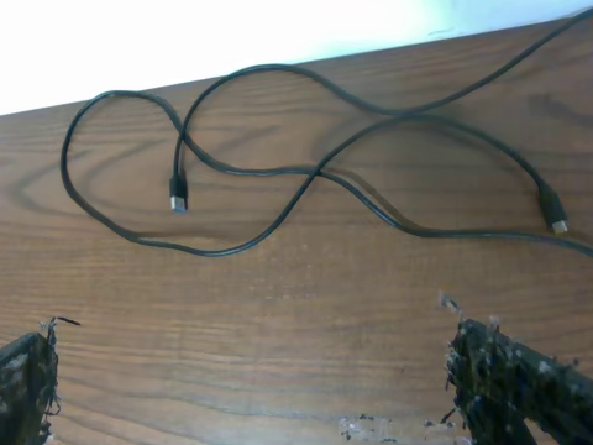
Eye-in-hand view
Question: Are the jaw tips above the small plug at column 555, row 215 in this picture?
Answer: no

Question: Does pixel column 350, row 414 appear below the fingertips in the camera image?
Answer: yes

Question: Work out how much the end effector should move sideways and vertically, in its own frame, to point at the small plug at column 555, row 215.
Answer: right by 8.4 in and down by 1.5 in

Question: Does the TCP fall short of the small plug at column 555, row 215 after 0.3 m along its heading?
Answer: no

